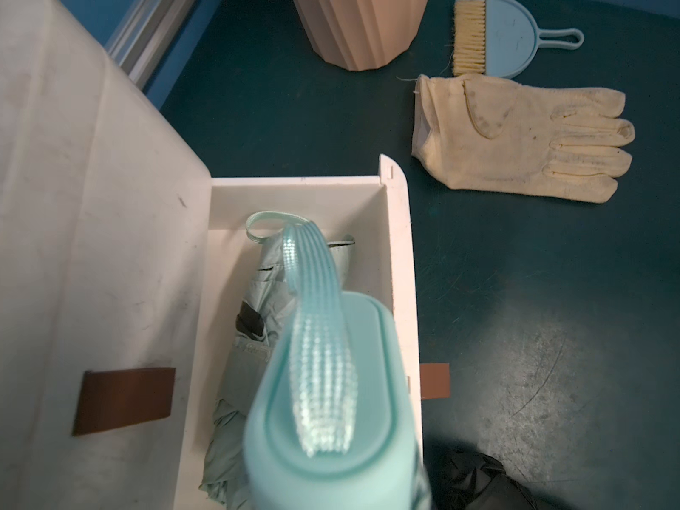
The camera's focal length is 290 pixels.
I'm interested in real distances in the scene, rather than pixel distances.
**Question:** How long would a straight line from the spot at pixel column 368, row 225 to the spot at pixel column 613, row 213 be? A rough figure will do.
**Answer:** Around 301 mm

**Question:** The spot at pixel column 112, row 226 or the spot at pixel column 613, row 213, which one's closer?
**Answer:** The spot at pixel column 112, row 226

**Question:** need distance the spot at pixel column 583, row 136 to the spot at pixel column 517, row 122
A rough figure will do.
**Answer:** Around 74 mm

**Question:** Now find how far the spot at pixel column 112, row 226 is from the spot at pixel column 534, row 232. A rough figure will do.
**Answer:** Around 363 mm

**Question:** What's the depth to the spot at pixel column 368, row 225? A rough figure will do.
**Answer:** Around 214 mm

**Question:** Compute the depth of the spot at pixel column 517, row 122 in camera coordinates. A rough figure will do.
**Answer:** Around 343 mm

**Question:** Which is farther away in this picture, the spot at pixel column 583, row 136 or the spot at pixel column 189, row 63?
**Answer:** The spot at pixel column 189, row 63

